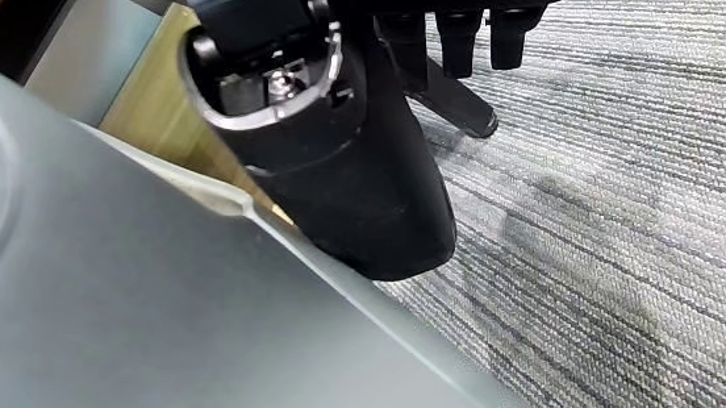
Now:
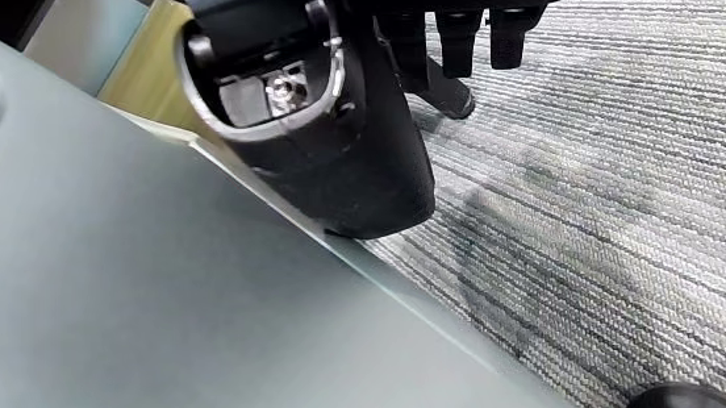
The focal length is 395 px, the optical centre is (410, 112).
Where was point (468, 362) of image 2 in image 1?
out of view
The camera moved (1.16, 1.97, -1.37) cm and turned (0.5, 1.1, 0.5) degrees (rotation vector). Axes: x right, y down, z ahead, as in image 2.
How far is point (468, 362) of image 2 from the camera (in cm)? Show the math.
Same point in image 1: out of view, so can't triangulate
Depth ≈ 12.2 cm
